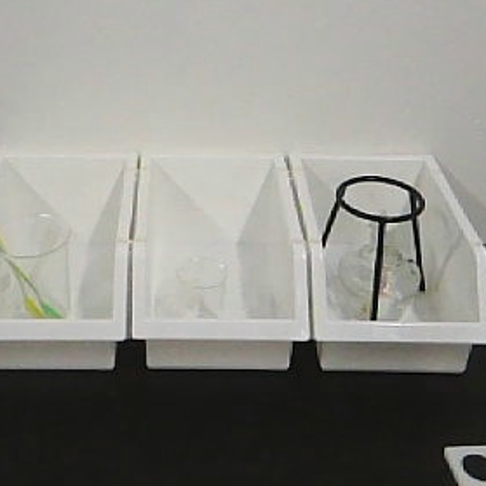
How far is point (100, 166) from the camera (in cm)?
91.7
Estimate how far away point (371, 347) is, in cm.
75.1
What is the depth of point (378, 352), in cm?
76.2
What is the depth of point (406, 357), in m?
0.77
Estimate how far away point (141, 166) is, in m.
0.90
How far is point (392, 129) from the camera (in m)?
0.90
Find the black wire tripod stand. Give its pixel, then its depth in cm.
(378, 199), 92.0 cm
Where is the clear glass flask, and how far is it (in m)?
(354, 249), 0.947 m
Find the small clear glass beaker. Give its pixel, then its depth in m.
(199, 279), 0.885 m
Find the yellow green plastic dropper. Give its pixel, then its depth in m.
(35, 300), 0.840 m
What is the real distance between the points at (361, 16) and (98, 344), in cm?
40.8
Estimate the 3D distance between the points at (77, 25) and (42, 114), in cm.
10.7
